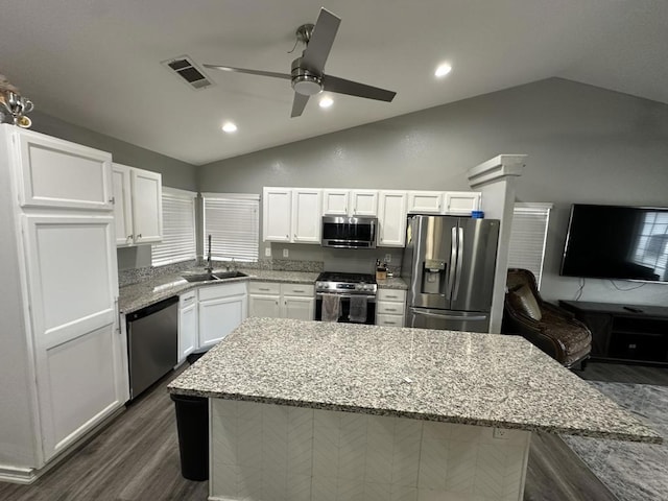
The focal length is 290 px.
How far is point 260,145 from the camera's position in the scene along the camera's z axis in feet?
13.2

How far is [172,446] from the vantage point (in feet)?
6.90

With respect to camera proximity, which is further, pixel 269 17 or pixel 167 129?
pixel 167 129

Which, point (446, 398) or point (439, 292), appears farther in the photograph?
point (439, 292)

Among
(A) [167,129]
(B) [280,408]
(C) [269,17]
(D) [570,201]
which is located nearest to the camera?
(B) [280,408]

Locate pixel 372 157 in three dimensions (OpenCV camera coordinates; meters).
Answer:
(0.54, -1.32, 4.08)

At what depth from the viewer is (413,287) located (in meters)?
3.36

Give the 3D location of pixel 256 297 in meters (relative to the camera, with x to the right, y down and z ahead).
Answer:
(-1.02, 0.62, 3.80)

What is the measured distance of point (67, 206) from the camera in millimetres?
1821

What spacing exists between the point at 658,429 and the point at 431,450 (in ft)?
8.29

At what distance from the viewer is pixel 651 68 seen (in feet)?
10.2

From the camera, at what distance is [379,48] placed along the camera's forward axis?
234 cm

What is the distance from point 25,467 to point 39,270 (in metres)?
1.22

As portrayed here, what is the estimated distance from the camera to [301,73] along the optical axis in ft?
5.37

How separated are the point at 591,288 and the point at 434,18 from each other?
400cm

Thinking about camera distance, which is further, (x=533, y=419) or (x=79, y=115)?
(x=79, y=115)

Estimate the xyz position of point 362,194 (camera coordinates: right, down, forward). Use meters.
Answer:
(0.37, -0.73, 3.78)

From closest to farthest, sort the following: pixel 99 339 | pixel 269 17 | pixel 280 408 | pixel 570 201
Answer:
pixel 280 408
pixel 269 17
pixel 99 339
pixel 570 201

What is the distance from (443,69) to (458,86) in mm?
652

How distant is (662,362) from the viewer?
3.59 m

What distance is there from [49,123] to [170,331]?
2.02 meters

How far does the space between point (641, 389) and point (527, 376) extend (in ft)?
9.67

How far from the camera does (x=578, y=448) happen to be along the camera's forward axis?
2254mm
